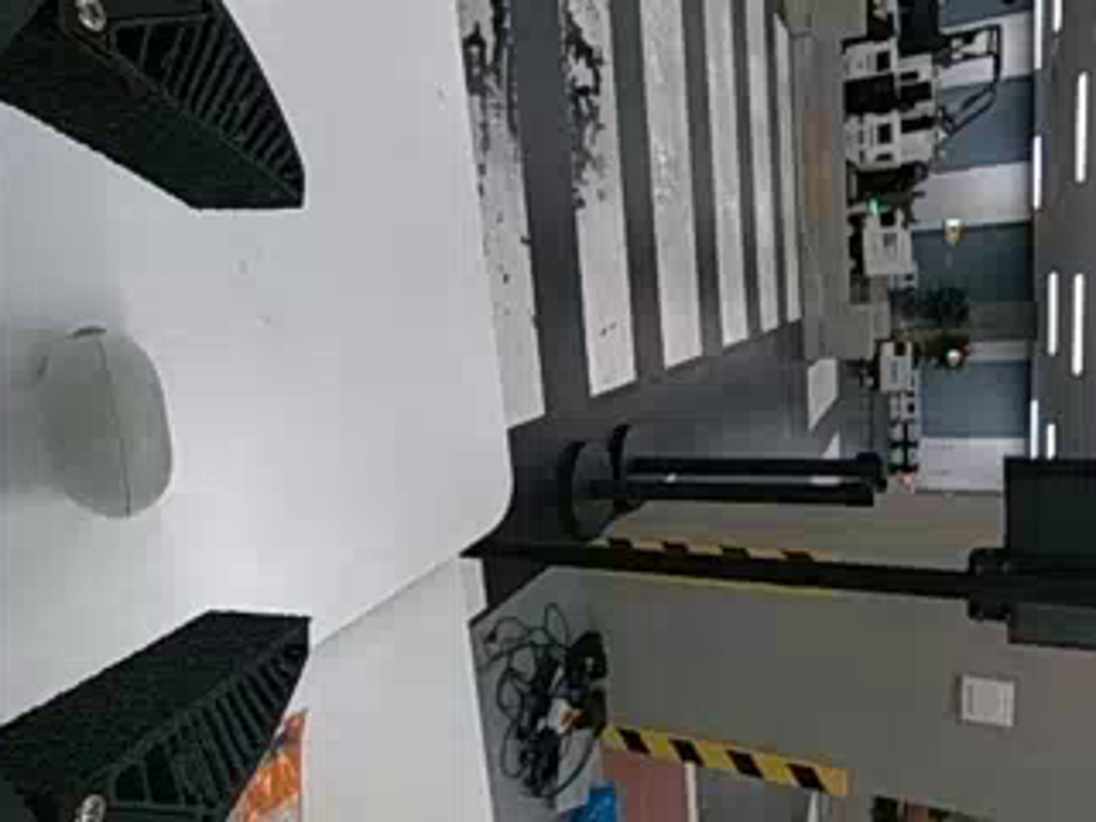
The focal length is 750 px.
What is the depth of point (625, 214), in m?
2.774
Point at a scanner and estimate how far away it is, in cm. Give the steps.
Location: (111, 426)
Edge pixels: (87, 326), (119, 515)
Apparent size = √((119 − 87)² + (515 − 326)²) = 192 px
True size ≈ 6.6 cm
Depth = focal length × true size / apparent size = 750 × 6.6 / 192 = 25.8 cm
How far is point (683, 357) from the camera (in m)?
3.384
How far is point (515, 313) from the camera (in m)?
2.069
